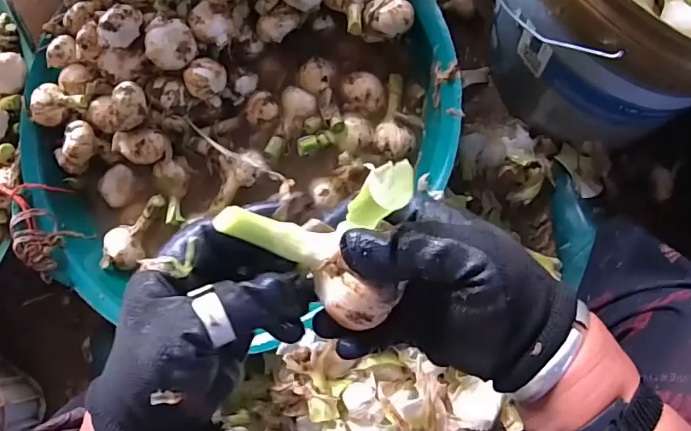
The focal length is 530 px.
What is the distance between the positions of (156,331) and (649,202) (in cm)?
74.9

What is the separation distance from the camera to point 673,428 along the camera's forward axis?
21.0 cm

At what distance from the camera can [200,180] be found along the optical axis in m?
0.63

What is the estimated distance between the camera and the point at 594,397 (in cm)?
22.1

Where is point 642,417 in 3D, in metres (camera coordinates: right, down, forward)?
(0.151, 0.091, 0.214)

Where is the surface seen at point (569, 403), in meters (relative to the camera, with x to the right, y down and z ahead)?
(0.112, 0.085, 0.225)

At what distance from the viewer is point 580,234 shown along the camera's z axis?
64.4 cm

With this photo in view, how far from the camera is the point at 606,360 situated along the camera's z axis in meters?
0.23

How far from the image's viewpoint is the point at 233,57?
2.011 feet

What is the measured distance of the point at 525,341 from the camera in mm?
231

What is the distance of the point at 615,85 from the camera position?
18.99 inches

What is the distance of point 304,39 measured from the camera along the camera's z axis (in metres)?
0.65

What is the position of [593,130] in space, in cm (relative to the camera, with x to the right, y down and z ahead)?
(31.9, -11.0, 61.2)

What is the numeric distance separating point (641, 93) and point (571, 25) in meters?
0.12
